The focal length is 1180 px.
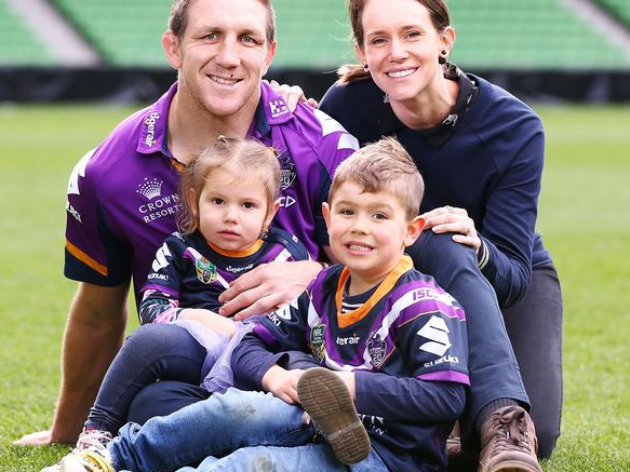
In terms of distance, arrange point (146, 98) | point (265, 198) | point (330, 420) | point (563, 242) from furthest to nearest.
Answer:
point (146, 98)
point (563, 242)
point (265, 198)
point (330, 420)

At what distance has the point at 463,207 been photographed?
3.95 metres

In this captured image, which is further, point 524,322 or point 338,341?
point 524,322

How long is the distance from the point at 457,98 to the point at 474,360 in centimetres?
106

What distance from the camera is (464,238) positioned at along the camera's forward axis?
3.43 meters

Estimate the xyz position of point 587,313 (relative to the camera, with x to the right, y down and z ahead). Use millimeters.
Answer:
(1494, 427, 6453)

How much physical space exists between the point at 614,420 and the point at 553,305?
20.5 inches

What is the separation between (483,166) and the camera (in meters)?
3.89

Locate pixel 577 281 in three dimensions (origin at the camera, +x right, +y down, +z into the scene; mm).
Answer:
(1629, 282, 7296)

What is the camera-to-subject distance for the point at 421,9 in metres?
3.83

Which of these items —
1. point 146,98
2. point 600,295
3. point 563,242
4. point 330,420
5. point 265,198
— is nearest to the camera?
point 330,420

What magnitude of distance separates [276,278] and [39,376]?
1929 millimetres

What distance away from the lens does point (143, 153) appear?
149 inches

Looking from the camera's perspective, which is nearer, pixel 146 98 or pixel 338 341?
pixel 338 341

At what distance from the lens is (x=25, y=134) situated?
16.3m

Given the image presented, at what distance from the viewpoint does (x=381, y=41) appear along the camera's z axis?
12.6 ft

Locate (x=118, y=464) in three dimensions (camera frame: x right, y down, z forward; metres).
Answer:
(-0.52, 0.60, 3.10)

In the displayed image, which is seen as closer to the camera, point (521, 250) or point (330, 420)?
point (330, 420)

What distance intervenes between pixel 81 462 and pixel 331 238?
35.5 inches

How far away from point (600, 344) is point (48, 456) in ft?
9.83

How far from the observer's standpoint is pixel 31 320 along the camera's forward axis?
6.18m

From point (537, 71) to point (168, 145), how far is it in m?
19.1

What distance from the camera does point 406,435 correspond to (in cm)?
311
